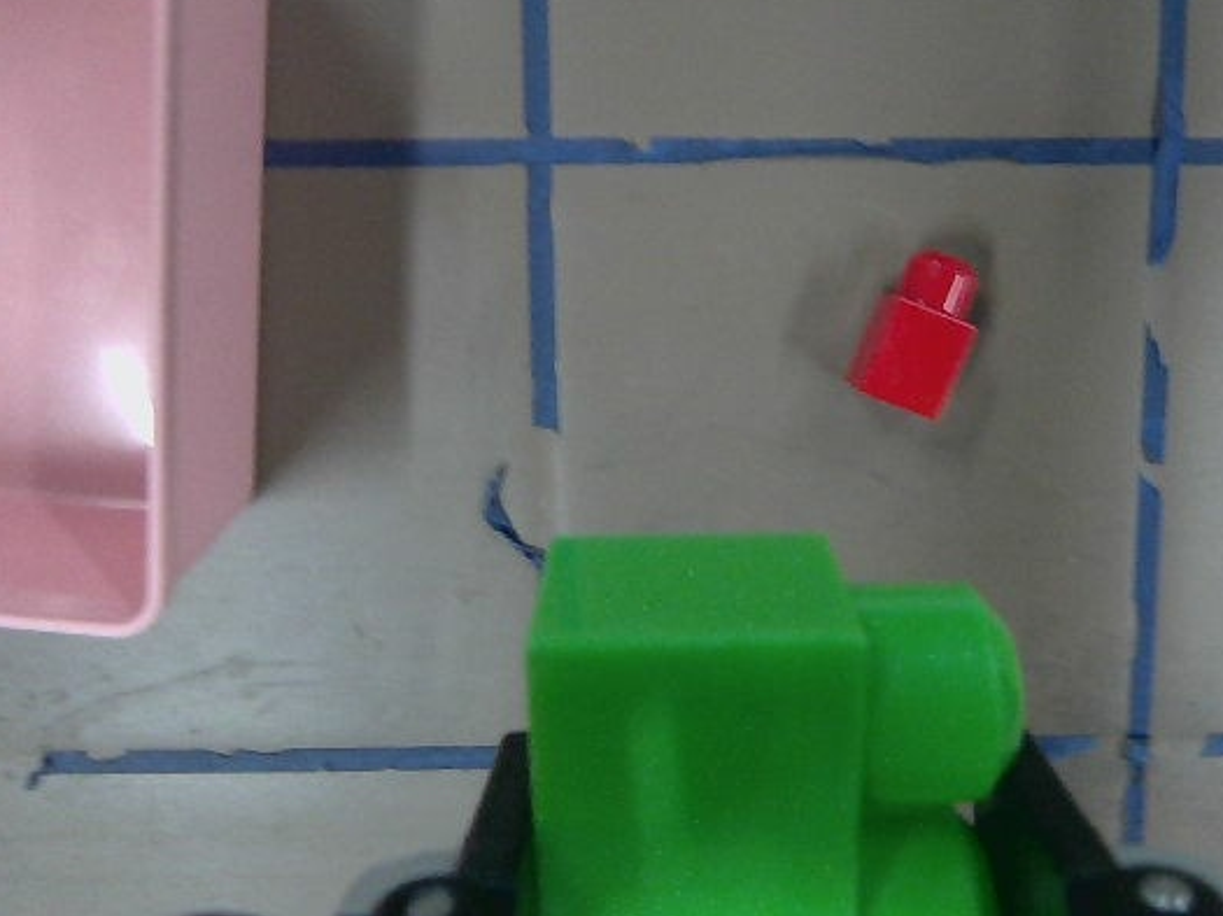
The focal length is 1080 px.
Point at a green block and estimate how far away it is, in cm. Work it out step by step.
Position in the image: (730, 733)
Opposite edges: (532, 744), (1016, 744)
Size in the image = 1016 - 532 = 484 px
True size ≈ 6.0 cm
Depth = focal length * true size / size in the image = 1080 * 6.0 / 484 = 13.4 cm
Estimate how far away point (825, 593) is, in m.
0.133
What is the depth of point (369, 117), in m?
0.394
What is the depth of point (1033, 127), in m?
0.403
